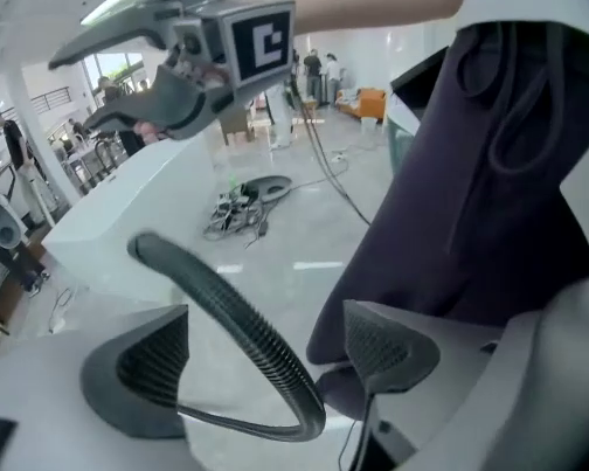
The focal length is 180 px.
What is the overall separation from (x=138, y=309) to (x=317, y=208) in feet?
4.88

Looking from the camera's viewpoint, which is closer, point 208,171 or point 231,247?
point 231,247

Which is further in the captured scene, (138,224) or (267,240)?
(267,240)

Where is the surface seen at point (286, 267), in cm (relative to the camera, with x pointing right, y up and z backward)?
(-4.5, -19.5, -108.8)

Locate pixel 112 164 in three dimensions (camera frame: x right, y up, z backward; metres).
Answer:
(-3.463, 1.329, -2.191)

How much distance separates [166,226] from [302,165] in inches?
60.48

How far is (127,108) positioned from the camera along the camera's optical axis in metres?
0.09

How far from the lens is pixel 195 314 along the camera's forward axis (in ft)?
2.81

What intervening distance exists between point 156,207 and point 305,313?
1.02 meters

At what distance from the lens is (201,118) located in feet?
0.38

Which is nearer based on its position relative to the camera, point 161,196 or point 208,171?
point 161,196

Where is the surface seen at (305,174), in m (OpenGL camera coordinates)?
(0.125, 0.633, -1.793)

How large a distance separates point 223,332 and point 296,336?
0.36 metres

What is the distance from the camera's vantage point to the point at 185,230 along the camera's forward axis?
1.12m

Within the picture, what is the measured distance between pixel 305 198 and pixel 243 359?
1268 millimetres

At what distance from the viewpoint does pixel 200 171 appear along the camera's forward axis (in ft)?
4.46

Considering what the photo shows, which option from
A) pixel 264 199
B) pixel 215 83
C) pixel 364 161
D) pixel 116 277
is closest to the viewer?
pixel 215 83

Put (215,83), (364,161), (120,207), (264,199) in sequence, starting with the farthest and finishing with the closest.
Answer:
(364,161), (264,199), (120,207), (215,83)

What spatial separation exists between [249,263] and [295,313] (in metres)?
0.42

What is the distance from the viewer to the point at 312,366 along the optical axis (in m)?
0.72

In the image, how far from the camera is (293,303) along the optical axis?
93.2 cm

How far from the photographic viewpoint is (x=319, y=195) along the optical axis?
1569 millimetres

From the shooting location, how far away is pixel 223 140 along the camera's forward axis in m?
2.36
